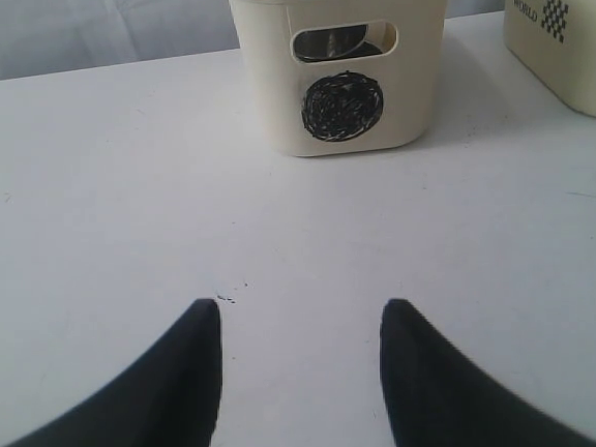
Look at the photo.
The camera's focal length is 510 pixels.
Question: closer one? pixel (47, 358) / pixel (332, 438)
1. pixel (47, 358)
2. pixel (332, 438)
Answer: 2. pixel (332, 438)

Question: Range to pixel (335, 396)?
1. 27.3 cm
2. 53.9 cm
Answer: 1. 27.3 cm

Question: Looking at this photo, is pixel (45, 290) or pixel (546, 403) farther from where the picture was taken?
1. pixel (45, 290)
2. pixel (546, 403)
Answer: 1. pixel (45, 290)

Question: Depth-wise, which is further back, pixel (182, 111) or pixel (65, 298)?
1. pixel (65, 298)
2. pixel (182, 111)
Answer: 2. pixel (182, 111)

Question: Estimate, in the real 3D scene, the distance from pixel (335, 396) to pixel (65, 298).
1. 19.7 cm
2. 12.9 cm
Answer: 1. 19.7 cm

